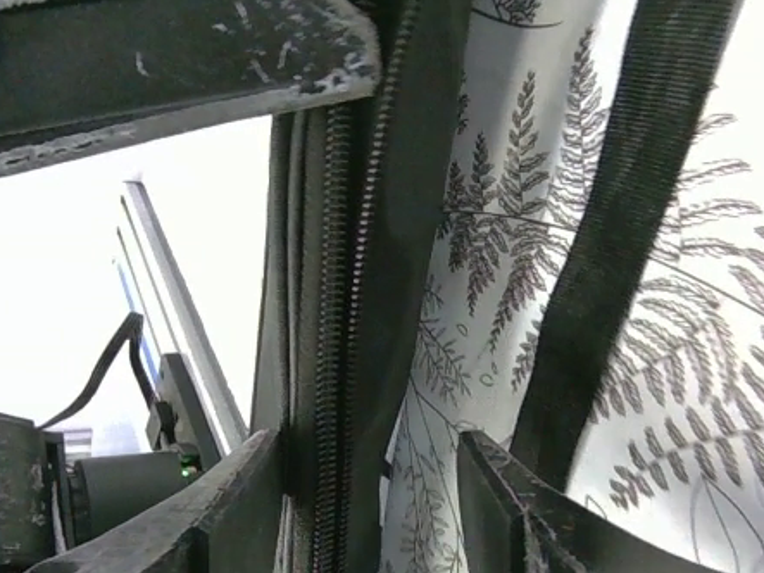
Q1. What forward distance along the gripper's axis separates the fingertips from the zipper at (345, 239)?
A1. Roughly 2.7 centimeters.

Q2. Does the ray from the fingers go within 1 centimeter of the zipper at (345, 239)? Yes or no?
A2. No.

